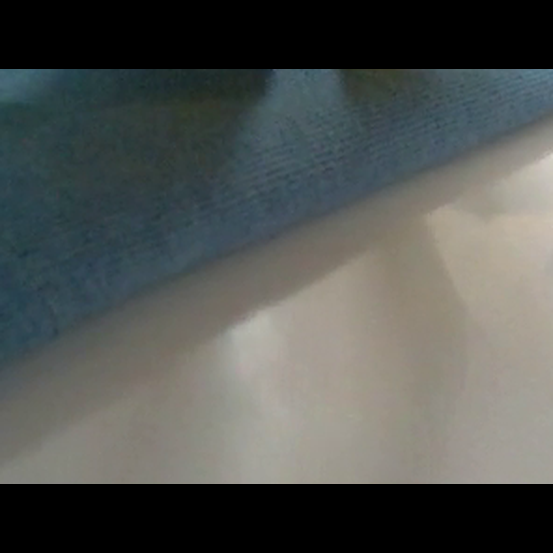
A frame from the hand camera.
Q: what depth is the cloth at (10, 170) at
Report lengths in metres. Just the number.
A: 0.067
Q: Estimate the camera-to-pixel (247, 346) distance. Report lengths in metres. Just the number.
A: 0.066
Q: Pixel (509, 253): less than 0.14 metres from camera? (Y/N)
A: Y
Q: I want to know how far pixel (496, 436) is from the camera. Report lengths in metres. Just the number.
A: 0.062
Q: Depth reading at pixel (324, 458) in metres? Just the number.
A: 0.060
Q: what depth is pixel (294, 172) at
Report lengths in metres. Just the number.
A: 0.072
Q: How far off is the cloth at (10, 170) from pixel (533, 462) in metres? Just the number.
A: 0.053
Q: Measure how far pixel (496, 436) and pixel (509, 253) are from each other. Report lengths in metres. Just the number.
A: 0.023
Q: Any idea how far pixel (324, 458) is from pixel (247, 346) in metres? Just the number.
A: 0.013
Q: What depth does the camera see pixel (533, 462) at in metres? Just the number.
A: 0.061
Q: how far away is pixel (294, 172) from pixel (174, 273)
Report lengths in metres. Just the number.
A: 0.015
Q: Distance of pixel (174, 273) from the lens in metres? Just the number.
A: 0.068
